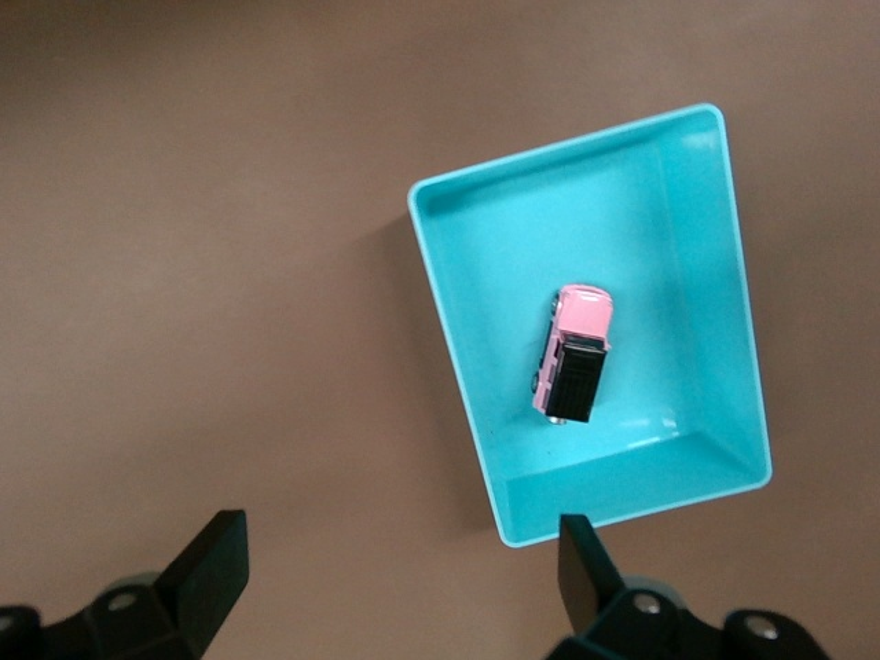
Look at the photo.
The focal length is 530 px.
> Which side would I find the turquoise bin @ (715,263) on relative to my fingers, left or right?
Right
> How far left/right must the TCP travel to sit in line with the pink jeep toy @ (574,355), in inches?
Right 5.1 in
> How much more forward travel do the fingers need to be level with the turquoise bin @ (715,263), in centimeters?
28.0 cm
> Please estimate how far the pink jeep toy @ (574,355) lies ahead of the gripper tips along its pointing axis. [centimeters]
30.6 cm
